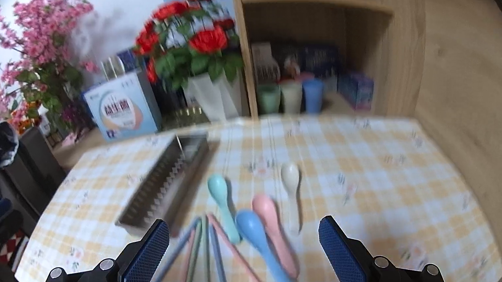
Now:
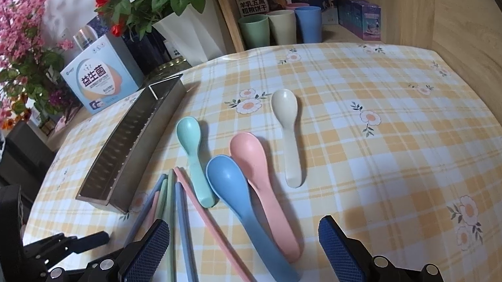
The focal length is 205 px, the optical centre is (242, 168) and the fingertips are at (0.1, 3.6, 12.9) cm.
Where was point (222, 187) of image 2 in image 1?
[247, 232]
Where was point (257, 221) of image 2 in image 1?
[271, 253]
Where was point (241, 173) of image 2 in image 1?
[261, 224]
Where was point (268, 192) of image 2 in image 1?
[278, 236]
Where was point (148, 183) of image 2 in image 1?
[183, 221]
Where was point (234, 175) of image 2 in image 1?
[255, 224]
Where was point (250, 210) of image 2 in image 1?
[266, 247]
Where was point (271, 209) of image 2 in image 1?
[280, 246]
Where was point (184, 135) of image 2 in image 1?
[215, 189]
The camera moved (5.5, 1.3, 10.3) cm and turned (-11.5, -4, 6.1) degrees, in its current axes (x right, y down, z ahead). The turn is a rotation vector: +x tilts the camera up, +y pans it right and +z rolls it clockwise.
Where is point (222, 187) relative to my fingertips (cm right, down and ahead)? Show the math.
Match in image 1: (247, 232)
Lens distortion: small
With the camera's turn undone = (247, 232) rotated by (11.5, 4, -6.1) degrees = (265, 188)
Disparity in x = 265 - 222 = 43 px
Pixels from centre = 265 - 242 = 23 px
Depth = (focal length × move right - pixels from centre × move ahead) / disparity = (205 × 5.5 - 23 × 10.3) / 43 = (1127.5 - 236.9) / 43 = 890.6 / 43 = 20.7 cm
Right of the camera = (x - centre x) × depth / focal length = (222 - 242) × 20.7 / 205 = -2.0 cm
Down from the camera = (y - centre y) × depth / focal length = (187 - 168) × 20.7 / 205 = 1.9 cm
From the fingertips = (right, down, depth) - fingertips = (-2.0, 1.9, 20.7) - (0.1, 3.6, 12.9) = (-2.1, -1.7, 7.8) cm
Between the fingers? no
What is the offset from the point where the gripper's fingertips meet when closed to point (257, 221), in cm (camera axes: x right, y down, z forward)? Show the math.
Match in image 1: (271, 253)
Lens distortion: too large to triangulate
Depth ≈ 17.1 cm
Right of the camera = (x - centre x) × depth / focal length = (257 - 242) × 17.1 / 205 = 1.3 cm
Down from the camera = (y - centre y) × depth / focal length = (221 - 168) × 17.1 / 205 = 4.4 cm
From the fingertips = (right, down, depth) - fingertips = (1.3, 4.4, 17.1) - (0.1, 3.6, 12.9) = (1.2, 0.8, 4.2) cm
Between the fingers? no
